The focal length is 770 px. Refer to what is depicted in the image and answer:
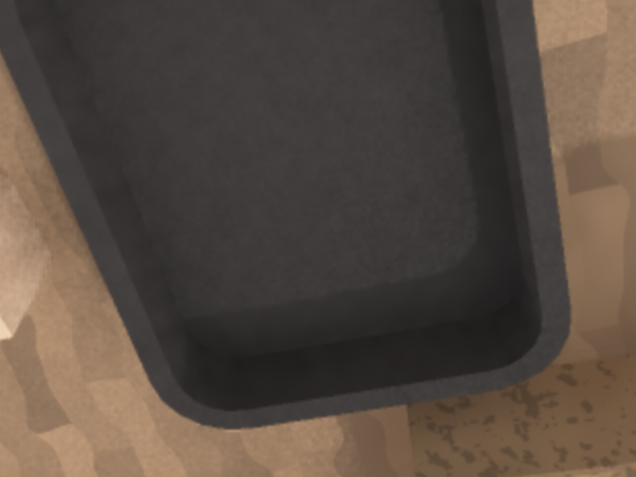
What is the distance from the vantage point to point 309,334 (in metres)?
0.18

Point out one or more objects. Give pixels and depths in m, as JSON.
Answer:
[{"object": "tray", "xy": [299, 109], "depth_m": 0.150}]

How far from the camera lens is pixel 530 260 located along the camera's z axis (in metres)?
0.15

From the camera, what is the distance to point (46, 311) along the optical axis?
0.600 ft

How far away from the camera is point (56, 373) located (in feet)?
0.64

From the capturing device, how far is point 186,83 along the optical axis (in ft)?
0.48

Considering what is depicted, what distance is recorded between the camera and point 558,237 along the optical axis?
5.76 inches
